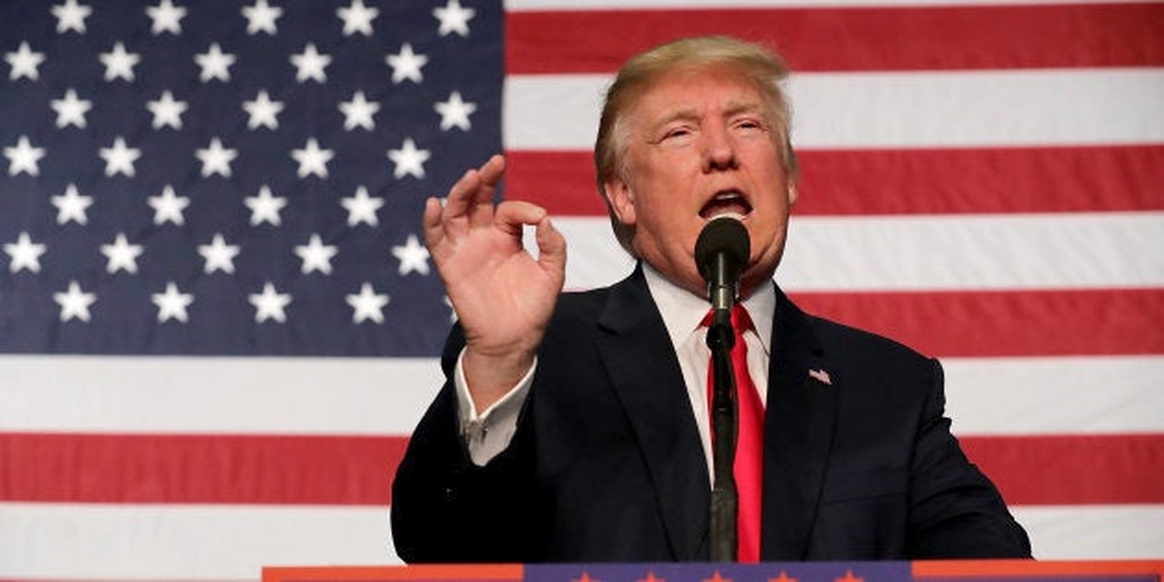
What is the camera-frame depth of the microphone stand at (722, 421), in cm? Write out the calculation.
Edges: (722, 309), (723, 562)
Real span parallel to the image plane ~ 19.9 cm
Span in pixels = sqrt((723 - 722)**2 + (562 - 309)**2) = 253 px
Focal length ~ 6190 px
Depth = focal length * real span / span in pixels = 6190 * 19.9 / 253 = 486.9 cm
